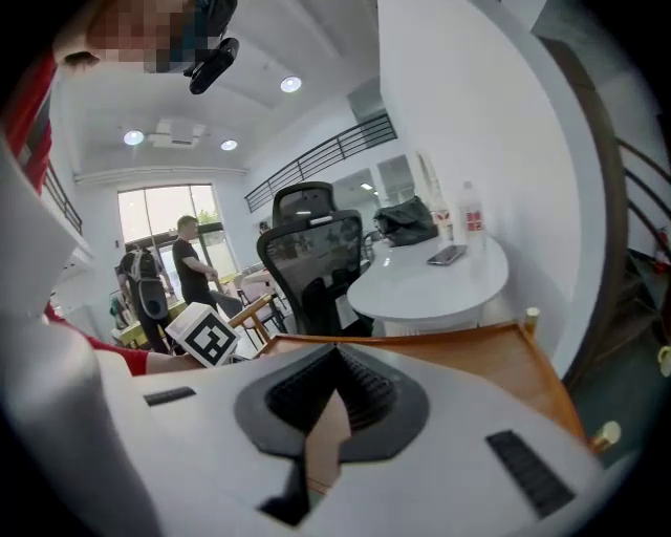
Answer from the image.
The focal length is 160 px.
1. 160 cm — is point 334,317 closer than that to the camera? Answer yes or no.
yes
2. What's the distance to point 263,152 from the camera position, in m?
4.280 m
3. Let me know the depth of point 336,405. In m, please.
0.210 m
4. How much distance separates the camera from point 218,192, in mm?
4262 mm
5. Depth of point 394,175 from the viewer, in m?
3.411 m
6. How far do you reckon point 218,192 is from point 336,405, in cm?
617.9 cm
